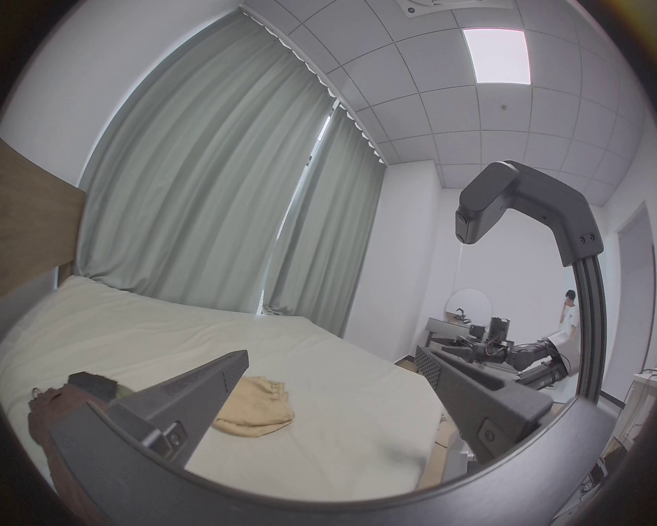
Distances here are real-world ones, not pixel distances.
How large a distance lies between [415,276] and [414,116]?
6.394ft

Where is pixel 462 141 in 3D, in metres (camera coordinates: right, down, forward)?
(1.667, -1.508, 1.602)

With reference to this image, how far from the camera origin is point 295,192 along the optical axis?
1.58 metres

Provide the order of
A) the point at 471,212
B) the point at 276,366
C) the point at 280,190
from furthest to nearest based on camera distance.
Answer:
the point at 280,190, the point at 276,366, the point at 471,212

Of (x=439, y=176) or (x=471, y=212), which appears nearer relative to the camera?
(x=471, y=212)

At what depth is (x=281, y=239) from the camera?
1543mm

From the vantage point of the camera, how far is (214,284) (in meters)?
1.18

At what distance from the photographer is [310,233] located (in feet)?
5.68

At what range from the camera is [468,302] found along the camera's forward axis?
2046mm

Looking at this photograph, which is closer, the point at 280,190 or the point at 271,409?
the point at 271,409

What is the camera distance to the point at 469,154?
173.6 centimetres

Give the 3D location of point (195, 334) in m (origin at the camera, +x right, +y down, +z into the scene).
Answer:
(-0.656, 0.352, 0.713)

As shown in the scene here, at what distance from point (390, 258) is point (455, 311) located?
1.22 m

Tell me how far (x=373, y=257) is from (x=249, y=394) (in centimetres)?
221.9

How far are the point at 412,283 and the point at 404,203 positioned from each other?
1.15m

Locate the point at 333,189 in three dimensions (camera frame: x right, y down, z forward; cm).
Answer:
(5.8, -80.5, 184.7)

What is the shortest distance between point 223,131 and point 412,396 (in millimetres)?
2019

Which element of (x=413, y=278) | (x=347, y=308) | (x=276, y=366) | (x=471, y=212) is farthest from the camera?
(x=347, y=308)

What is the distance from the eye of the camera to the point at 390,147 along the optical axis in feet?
7.45

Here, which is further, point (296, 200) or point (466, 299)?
point (466, 299)

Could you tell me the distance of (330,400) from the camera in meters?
0.59

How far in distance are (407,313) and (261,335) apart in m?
1.70

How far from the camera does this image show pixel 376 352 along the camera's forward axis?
6.788 ft
